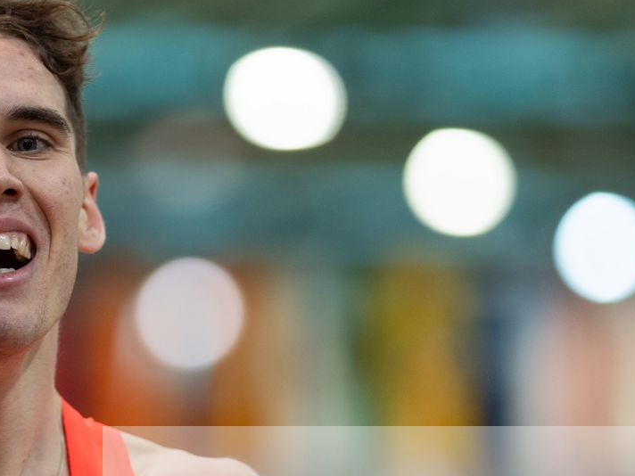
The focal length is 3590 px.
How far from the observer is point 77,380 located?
19075 millimetres

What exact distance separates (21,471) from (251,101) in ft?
45.9

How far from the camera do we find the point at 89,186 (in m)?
5.77

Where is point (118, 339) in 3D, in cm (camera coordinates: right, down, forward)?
(-108, 55, 1946)

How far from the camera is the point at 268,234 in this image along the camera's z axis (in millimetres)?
20068

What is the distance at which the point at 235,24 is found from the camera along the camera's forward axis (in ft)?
63.4

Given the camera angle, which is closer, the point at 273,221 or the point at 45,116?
the point at 45,116

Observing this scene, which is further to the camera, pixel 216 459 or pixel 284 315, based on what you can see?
pixel 284 315

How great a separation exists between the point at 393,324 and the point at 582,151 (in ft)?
5.19

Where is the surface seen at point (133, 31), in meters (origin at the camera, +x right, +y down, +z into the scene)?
(-1.00, -1.12, 19.49)

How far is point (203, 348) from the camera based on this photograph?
806 inches

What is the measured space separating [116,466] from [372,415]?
12792mm

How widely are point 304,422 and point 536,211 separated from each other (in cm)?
173

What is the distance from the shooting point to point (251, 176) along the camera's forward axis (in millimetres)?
19832

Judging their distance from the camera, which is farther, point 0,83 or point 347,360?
point 347,360

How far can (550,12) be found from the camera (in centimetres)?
1851

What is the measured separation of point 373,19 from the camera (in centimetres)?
1899

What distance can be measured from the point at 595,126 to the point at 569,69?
1.90 ft

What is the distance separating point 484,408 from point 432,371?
747 mm

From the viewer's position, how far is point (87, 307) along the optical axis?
19.1m

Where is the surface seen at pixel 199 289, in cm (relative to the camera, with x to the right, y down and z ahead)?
(-69, 30, 2095)
